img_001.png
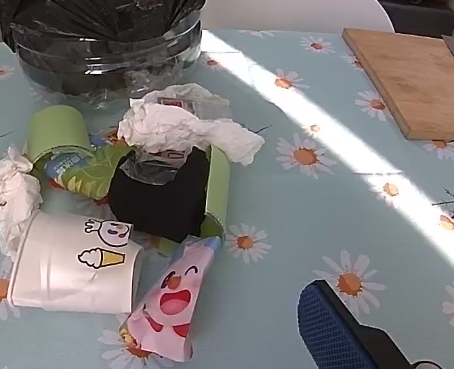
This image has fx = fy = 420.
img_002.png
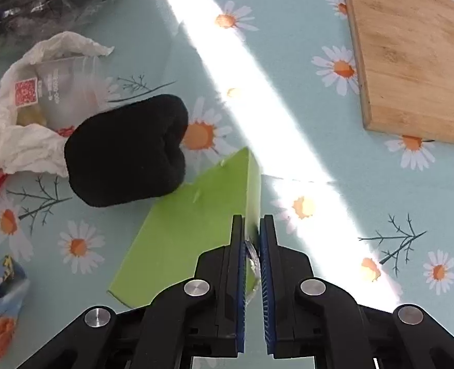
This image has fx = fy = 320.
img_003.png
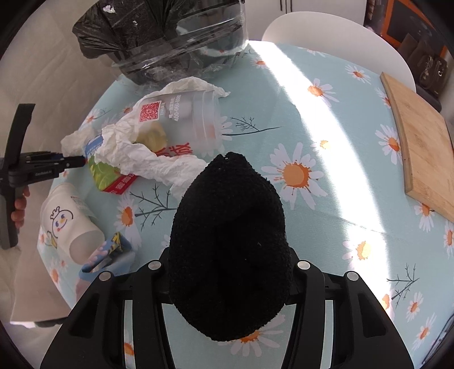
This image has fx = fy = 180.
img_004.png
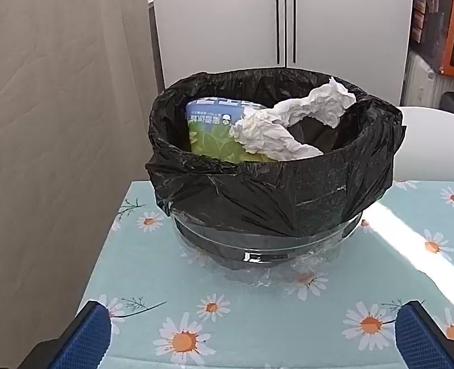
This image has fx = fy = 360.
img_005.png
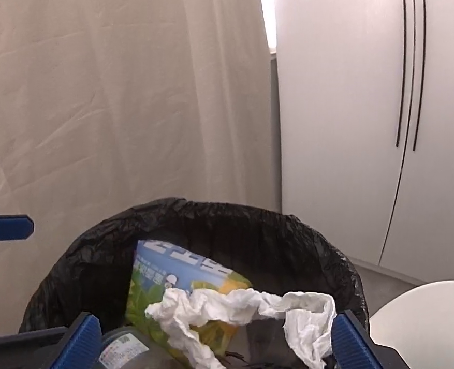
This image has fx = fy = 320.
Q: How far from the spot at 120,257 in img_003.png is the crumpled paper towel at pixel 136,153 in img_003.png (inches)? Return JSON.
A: {"answer_in": 3.6}
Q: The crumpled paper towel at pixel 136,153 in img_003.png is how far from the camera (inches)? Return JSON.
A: {"answer_in": 5.0}
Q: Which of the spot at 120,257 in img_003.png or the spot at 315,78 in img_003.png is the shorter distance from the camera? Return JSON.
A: {"answer": "spot at 120,257 in img_003.png"}
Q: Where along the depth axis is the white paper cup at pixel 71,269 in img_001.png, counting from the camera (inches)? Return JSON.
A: {"answer_in": 10.2}
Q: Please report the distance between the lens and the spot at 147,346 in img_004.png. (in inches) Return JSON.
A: {"answer_in": 13.6}
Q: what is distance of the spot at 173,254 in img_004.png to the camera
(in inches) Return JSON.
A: {"answer_in": 17.7}
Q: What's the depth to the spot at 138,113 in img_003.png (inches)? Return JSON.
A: {"answer_in": 5.1}
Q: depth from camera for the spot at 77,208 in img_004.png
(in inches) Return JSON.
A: {"answer_in": 30.5}
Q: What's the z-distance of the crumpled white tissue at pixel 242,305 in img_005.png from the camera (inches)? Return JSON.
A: {"answer_in": 8.3}
